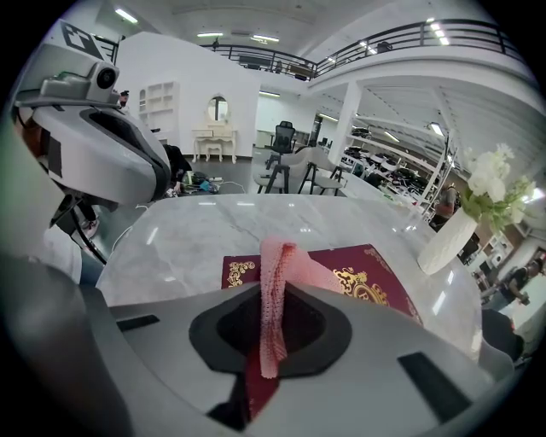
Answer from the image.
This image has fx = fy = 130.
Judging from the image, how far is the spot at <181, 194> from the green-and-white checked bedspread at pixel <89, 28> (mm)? green-and-white checked bedspread not found
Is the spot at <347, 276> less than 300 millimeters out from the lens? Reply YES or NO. YES
